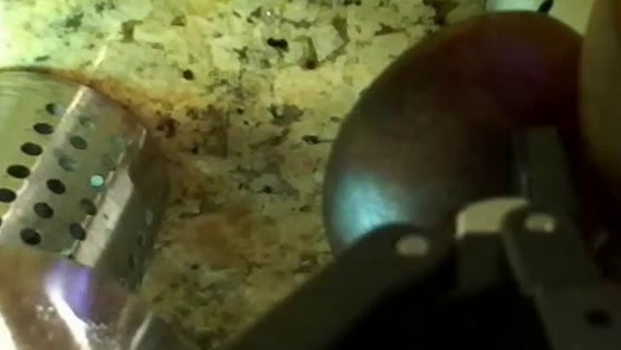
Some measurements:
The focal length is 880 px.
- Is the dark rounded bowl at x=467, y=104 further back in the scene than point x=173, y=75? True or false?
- False
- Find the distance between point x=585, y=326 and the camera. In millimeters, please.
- 91 mm
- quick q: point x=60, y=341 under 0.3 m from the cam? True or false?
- True
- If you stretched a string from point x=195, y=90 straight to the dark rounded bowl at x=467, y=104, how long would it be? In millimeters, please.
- 293 mm
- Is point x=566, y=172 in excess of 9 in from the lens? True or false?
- False
